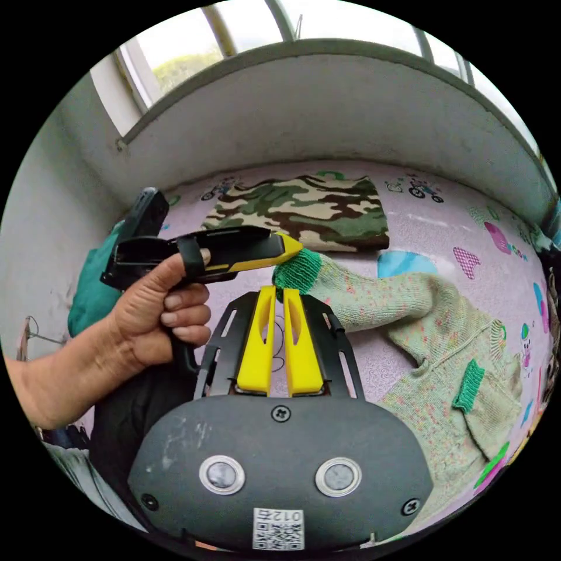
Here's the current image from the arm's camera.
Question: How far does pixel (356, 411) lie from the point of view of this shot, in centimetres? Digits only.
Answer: 4.2

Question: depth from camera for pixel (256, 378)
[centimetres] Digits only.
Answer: 6.0

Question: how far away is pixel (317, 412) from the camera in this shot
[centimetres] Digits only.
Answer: 4.3

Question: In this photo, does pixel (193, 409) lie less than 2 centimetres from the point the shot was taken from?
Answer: No.

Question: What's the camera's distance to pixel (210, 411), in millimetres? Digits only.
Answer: 42

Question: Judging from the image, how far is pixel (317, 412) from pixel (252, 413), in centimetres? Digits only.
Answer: 2.1

